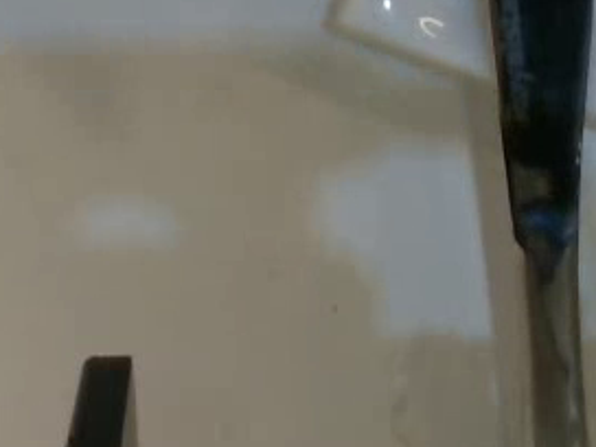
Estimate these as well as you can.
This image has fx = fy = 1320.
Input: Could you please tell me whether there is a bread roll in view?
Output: No, there is no bread roll in view.
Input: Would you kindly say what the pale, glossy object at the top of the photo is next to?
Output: It is next to the dark handle.
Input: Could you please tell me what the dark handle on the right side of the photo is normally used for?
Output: It is normally used for holding the utensil or tool it belongs to.
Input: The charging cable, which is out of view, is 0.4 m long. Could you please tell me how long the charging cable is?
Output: The charging cable is 0.4 m long.
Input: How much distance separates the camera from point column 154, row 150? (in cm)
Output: 26.5
